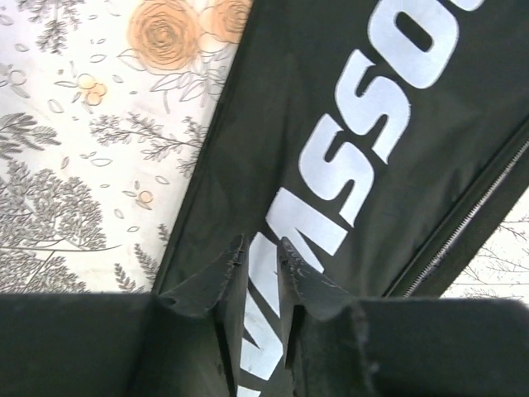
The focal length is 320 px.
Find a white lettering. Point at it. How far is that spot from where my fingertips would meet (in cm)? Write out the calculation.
Where the fingertips would meet: at (261, 243), depth ≈ 14.9 cm
White lettering: at (383, 98), depth ≈ 18.0 cm
Ahead = object depth - fingertip depth = 18.0 - 14.9 = 3.1 cm
Right of the fingertips ≈ 6.8 cm
Down from the fingertips ≈ -7.7 cm
Distance = sqrt(ahead^2 + right^2 + down^2) = sqrt(3.1^2 + 6.8^2 + (-7.7)^2) = 10.7 cm
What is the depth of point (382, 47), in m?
0.177
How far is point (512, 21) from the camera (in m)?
0.178
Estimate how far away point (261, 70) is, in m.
0.173
